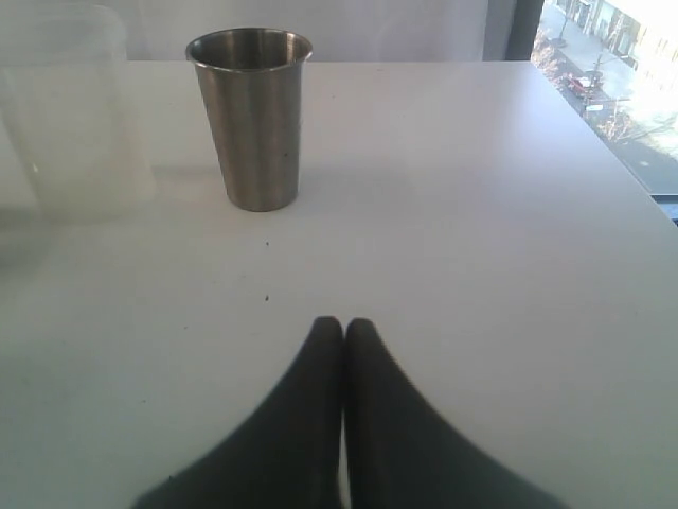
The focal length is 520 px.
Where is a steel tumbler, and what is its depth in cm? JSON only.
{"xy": [253, 118], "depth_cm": 36.7}
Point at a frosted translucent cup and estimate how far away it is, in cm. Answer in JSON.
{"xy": [75, 118], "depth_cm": 36.4}
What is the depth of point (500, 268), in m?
0.372
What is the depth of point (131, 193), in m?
0.423
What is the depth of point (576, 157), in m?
0.506
